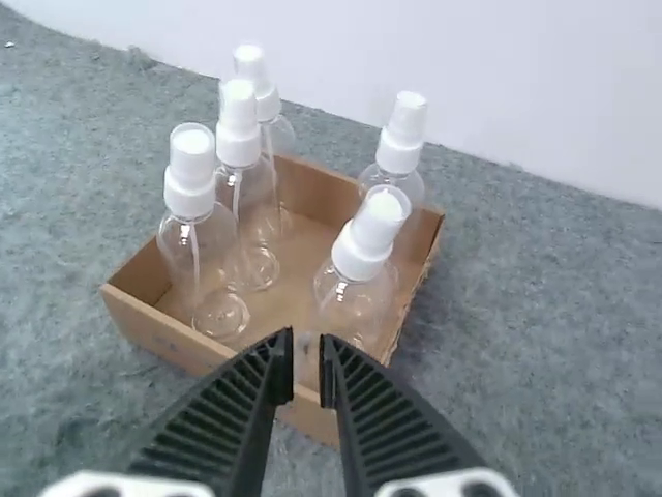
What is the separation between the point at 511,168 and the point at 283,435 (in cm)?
34.2

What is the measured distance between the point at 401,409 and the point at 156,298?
285mm

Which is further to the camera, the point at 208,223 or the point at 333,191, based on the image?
the point at 333,191

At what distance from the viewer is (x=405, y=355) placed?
35.3 centimetres

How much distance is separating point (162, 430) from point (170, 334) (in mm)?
207

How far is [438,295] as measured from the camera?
0.384 meters

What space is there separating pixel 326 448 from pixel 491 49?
384mm

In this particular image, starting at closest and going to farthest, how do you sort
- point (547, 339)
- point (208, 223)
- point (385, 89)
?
point (208, 223) < point (547, 339) < point (385, 89)

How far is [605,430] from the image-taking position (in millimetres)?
324

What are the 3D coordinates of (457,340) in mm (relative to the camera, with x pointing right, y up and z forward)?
(90, -69, 357)

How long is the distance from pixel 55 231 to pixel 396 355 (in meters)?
0.307

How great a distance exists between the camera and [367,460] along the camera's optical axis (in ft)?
0.275

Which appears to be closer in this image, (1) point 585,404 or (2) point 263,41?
(1) point 585,404

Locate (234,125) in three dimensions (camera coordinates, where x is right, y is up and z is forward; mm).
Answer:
(-60, 70, 263)

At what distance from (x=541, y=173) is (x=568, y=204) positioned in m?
0.070

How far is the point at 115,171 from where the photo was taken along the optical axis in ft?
1.501

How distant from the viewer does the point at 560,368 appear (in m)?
0.348

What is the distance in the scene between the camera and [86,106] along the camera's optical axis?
520mm

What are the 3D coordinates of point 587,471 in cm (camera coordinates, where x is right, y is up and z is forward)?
(16.3, -14.7, 30.9)

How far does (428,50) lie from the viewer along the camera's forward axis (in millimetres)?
473

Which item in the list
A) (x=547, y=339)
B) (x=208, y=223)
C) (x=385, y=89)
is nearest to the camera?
(x=208, y=223)

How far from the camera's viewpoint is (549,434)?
0.321 m

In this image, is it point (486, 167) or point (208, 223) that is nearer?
point (208, 223)
